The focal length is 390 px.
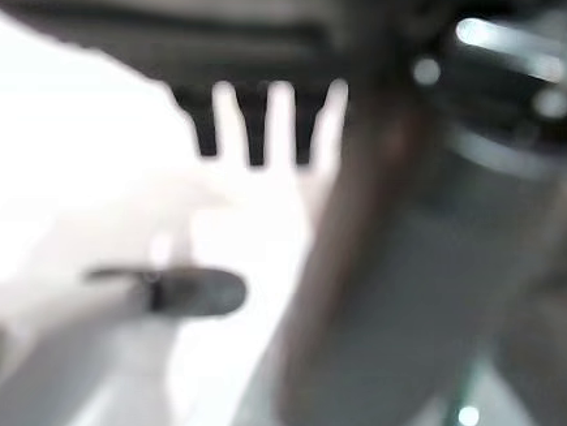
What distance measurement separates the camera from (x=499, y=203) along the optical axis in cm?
5.3

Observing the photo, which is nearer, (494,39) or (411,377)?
(494,39)

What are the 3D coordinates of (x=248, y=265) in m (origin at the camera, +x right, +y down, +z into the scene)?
(-0.045, 0.067, 0.512)

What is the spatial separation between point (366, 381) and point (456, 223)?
0.052 metres

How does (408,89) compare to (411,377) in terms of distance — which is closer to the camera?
(408,89)

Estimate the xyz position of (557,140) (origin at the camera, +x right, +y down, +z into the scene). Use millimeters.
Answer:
(35, -9, 49)

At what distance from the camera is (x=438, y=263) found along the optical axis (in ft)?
0.202

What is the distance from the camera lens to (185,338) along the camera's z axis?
0.479 meters

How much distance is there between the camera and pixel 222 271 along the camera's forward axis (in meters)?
0.500

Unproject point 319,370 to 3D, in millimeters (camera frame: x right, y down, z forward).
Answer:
(9, 38, 96)

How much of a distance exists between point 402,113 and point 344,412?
8.0 cm

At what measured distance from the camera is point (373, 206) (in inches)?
2.37

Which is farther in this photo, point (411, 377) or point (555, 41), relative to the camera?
point (411, 377)

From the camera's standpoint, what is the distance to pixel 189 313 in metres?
0.483

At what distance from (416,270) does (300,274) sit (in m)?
0.039

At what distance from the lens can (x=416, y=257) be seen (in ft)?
0.202

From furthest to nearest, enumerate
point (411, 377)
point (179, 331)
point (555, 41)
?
point (179, 331), point (411, 377), point (555, 41)

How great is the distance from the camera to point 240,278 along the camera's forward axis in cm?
50.6

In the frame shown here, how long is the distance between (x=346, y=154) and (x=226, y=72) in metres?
0.023

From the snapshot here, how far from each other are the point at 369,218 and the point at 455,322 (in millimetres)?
27

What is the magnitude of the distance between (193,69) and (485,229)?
0.157 ft

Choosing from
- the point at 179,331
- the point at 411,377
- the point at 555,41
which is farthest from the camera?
the point at 179,331

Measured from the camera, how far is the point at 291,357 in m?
0.105
